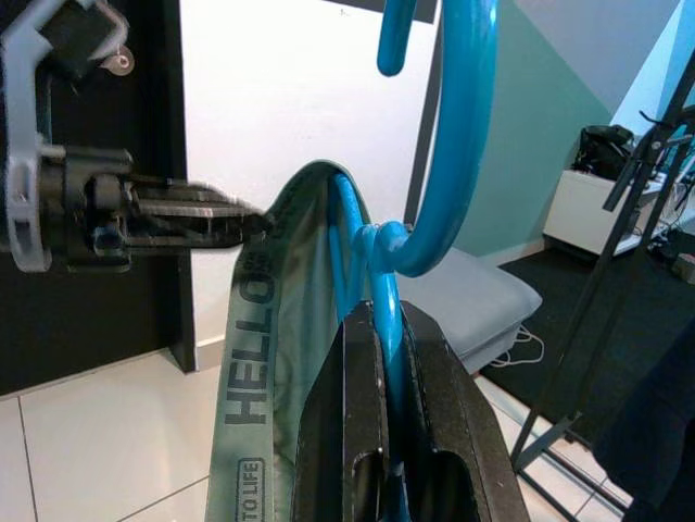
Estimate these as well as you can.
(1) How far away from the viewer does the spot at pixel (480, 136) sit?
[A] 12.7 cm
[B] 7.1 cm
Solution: [B] 7.1 cm
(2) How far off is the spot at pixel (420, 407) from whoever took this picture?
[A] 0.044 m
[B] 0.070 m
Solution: [B] 0.070 m
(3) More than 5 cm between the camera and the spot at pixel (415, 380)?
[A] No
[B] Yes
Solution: [B] Yes
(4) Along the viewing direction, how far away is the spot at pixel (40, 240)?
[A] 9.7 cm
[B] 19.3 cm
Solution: [B] 19.3 cm
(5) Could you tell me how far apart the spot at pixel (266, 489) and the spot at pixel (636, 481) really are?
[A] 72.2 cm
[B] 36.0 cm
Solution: [A] 72.2 cm
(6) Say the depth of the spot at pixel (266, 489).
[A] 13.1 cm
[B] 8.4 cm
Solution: [A] 13.1 cm
